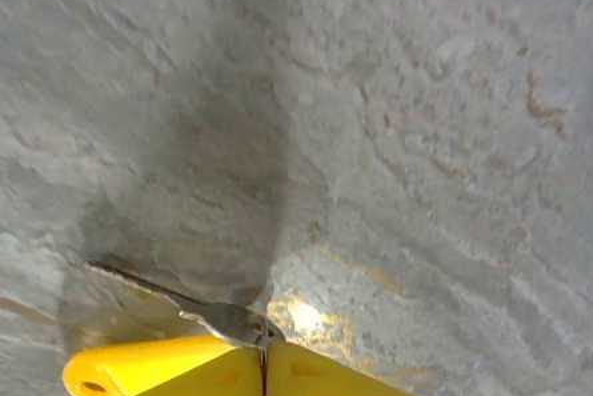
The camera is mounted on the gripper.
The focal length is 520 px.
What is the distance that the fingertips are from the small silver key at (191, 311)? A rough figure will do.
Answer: The gap is 1 in.
